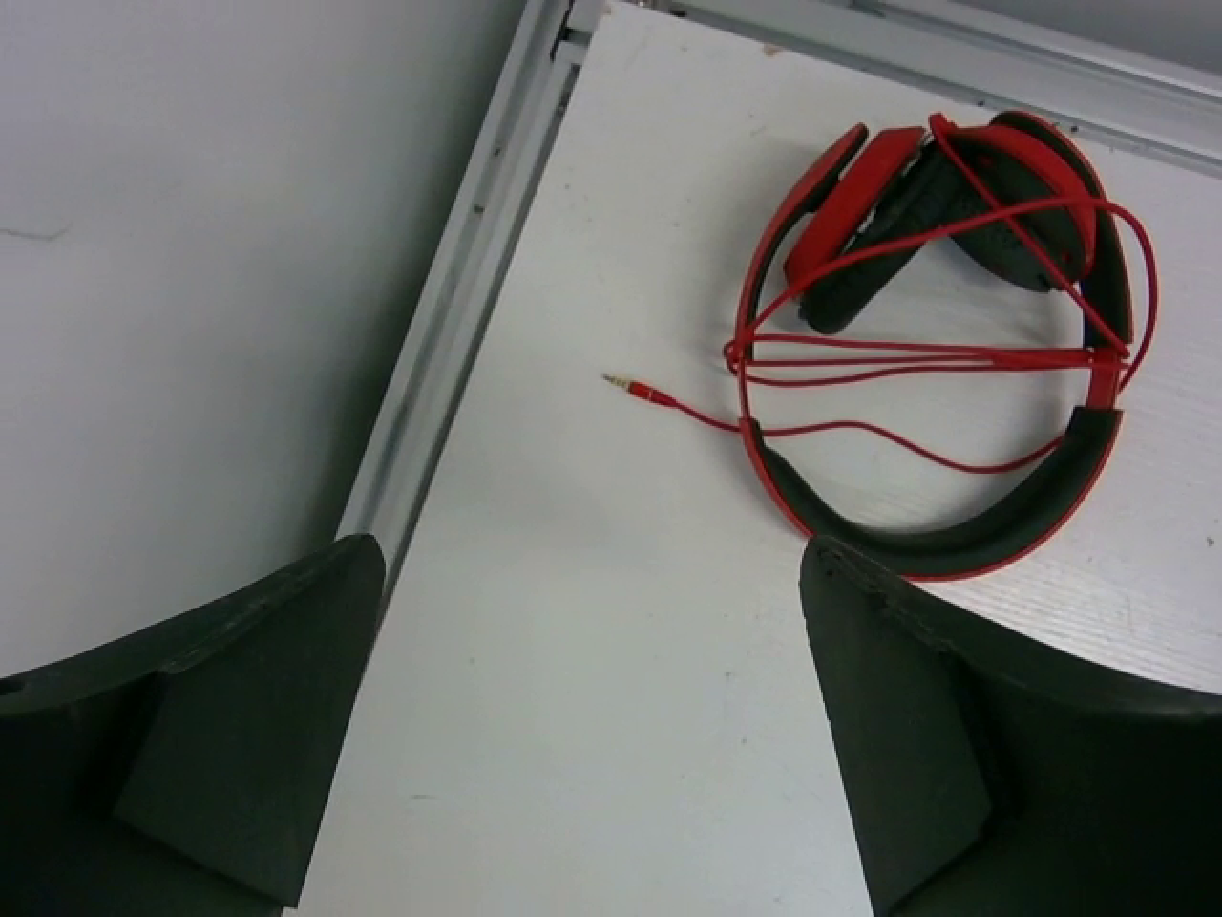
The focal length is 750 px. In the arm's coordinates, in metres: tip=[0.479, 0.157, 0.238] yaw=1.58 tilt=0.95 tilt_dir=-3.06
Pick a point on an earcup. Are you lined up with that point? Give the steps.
Earcup: at (913, 205)
Where the gripper would land, going straight down: (654, 530)
Error right in the image ≈ 0.107 m
Error up in the image ≈ 0.125 m
Image right, in the arm's axes = (cos(yaw), sin(yaw)) = (cos(1.58), sin(1.58)) = (-0.009, 1.000)
Image up, in the arm's axes = (-sin(yaw), cos(yaw)) = (-1.000, -0.009)
Move = error right × image right + error up × image up = 0.107 × (-0.009, 1.000) + 0.125 × (-1.000, -0.009) = (-0.126, 0.106) m
Goal = tip + move = (0.479, 0.157) + (-0.126, 0.106) = (0.353, 0.263) m
Distance to move = √((-0.126)² + 0.106²) = 0.165 m
Lined up (within 0.02 m)? 0.165 ≥ 0.02, so no
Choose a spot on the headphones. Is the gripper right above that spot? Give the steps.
Headphones: at (1028, 209)
Where the gripper would land, going straight down: (654, 530)
Error right in the image ≈ 0.150 m
Error up in the image ≈ 0.122 m
Image right, in the arm's axes = (cos(yaw), sin(yaw)) = (cos(1.58), sin(1.58)) = (-0.009, 1.000)
Image up, in the arm's axes = (-sin(yaw), cos(yaw)) = (-1.000, -0.009)
Move = error right × image right + error up × image up = 0.150 × (-0.009, 1.000) + 0.122 × (-1.000, -0.009) = (-0.123, 0.149) m
Goal = tip + move = (0.479, 0.157) + (-0.123, 0.149) = (0.356, 0.306) m
Distance to move = √((-0.123)² + 0.149²) = 0.193 m
Lined up (within 0.02 m)? 0.193 ≥ 0.02, so no
